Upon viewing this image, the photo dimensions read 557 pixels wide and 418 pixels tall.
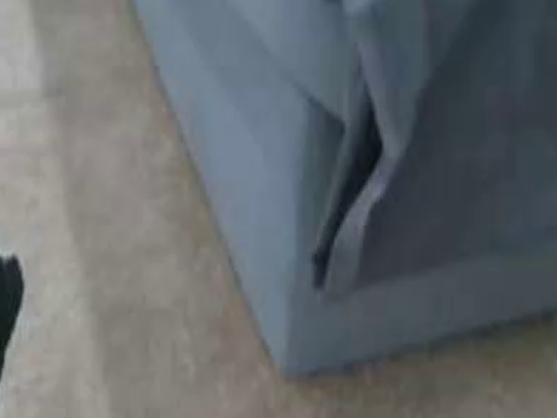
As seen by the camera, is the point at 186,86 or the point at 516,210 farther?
the point at 186,86

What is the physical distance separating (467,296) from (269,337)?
5.72 inches

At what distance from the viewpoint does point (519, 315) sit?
1.787ft

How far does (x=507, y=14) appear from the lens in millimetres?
335

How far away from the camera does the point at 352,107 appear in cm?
33.5

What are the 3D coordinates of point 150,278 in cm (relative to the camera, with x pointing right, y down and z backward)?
(-10.3, 4.3, -55.7)

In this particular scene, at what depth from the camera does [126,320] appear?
0.524 meters

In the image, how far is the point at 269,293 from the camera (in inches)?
19.20

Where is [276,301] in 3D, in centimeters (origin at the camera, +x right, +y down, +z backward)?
(-0.1, 4.8, -47.6)

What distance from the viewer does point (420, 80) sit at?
315mm

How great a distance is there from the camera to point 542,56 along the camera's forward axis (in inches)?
14.12

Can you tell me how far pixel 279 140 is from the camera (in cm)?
41.8

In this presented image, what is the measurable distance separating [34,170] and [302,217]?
330 millimetres

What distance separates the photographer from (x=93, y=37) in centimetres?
81.8

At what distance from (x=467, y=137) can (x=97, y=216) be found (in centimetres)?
35.4

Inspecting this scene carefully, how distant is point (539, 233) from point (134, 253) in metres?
0.315

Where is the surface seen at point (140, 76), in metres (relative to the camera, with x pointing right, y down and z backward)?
(-0.151, -0.108, -0.766)

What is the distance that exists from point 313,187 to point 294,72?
2.09 inches

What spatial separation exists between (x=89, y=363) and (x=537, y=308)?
1.131 feet
